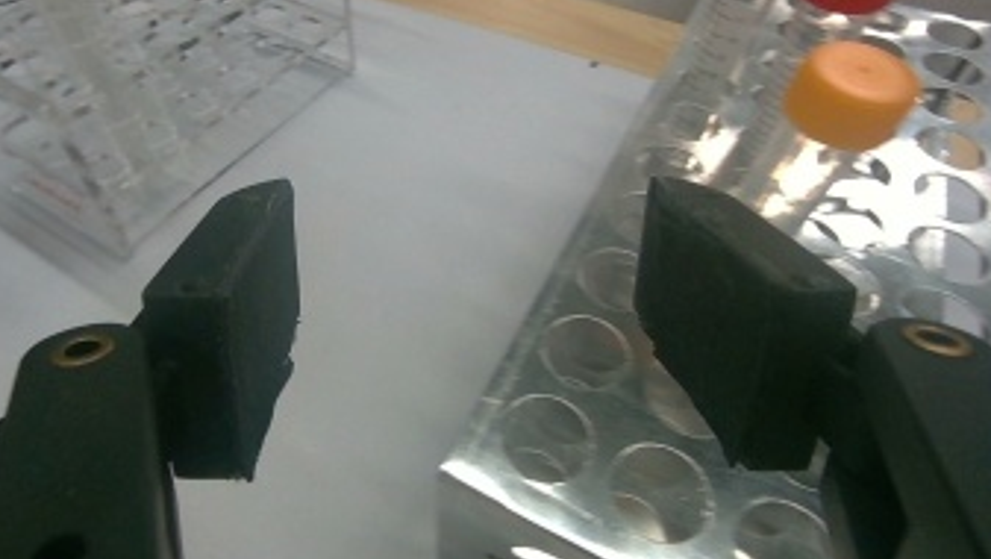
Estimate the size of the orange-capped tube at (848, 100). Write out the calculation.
Actual span ≈ 2.1 cm
Edge pixels: (826, 146), (875, 49)
Span in the image = √((875 − 826)² + (146 − 49)²) = 109 px
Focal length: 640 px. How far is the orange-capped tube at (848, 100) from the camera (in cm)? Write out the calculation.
Distance = focal length × actual span ÷ span in the image = 640 × 2.1 ÷ 109 = 12.3 cm
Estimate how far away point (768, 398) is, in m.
0.077
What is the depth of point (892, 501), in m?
0.065
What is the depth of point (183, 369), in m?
0.071
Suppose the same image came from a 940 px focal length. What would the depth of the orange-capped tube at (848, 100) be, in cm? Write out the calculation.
Distance = focal length × actual span ÷ span in the image = 940 × 2.1 ÷ 109 = 18.1 cm
